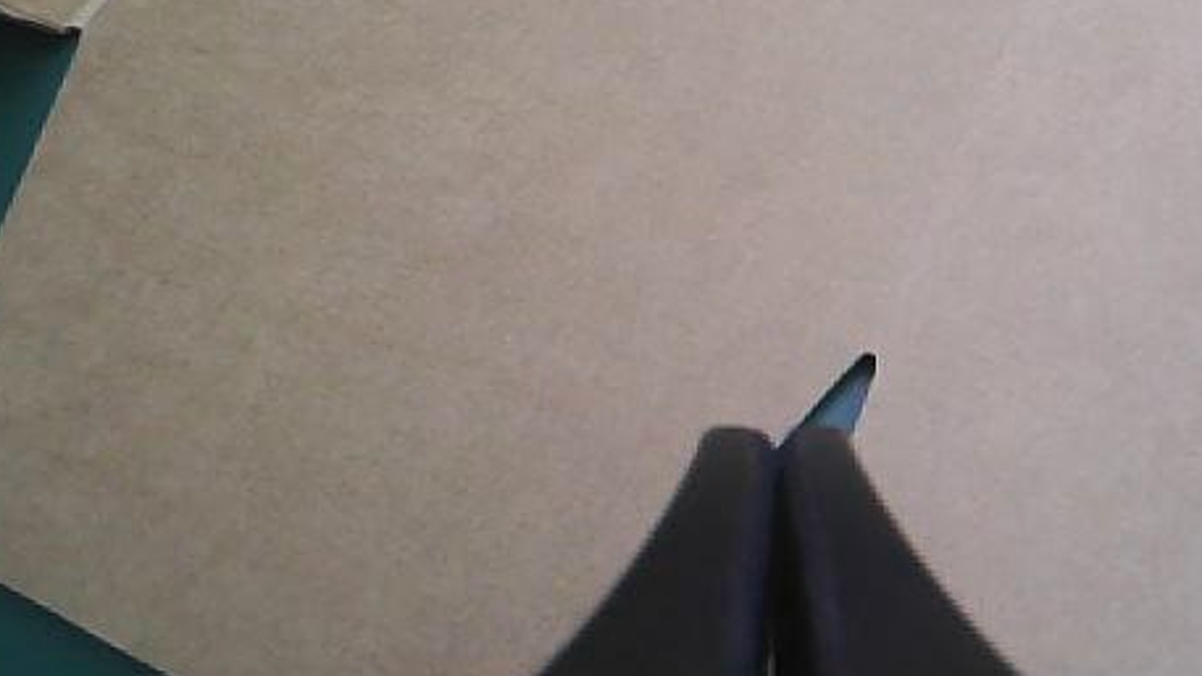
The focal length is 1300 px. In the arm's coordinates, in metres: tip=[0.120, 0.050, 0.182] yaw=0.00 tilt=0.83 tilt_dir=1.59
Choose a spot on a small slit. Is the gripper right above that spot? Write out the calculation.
Small slit: pixel (845, 385)
Where the gripper would land: (774, 655)
Offset right in the picture ~ 0.012 m
Offset up in the picture ~ 0.045 m
Picture right, in the arm's axes = (cos(yaw), sin(yaw)) = (cos(0.00), sin(0.00)) = (1.000, 0.000)
Picture up, in the arm's axes = (-sin(yaw), cos(yaw)) = (0.000, 1.000)
Move = offset right * picture right + offset up * picture up = 0.012 * (1.000, 0.000) + 0.045 * (0.000, 1.000) = (0.012, 0.045) m
New position = tip + move = (0.120, 0.050) + (0.012, 0.045) = (0.132, 0.095) m
Length of the move = sqrt(0.012**2 + 0.045**2) = 0.047 m
Lined up (within 0.02 m)? 0.047 >= 0.02, so no
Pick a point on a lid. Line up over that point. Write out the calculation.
Lid: pixel (840, 3)
Where the gripper would land: (774, 655)
Offset right in the picture ~ 0.012 m
Offset up in the picture ~ 0.127 m
Picture right, in the arm's axes = (cos(yaw), sin(yaw)) = (cos(0.00), sin(0.00)) = (1.000, 0.000)
Picture up, in the arm's axes = (-sin(yaw), cos(yaw)) = (0.000, 1.000)
Move = offset right * picture right + offset up * picture up = 0.012 * (1.000, 0.000) + 0.127 * (0.000, 1.000) = (0.012, 0.127) m
New position = tip + move = (0.120, 0.050) + (0.012, 0.127) = (0.132, 0.177) m
Length of the move = sqrt(0.012**2 + 0.127**2) = 0.128 m
Lined up before the move (within 0.02 m)? 0.128 >= 0.02, so no
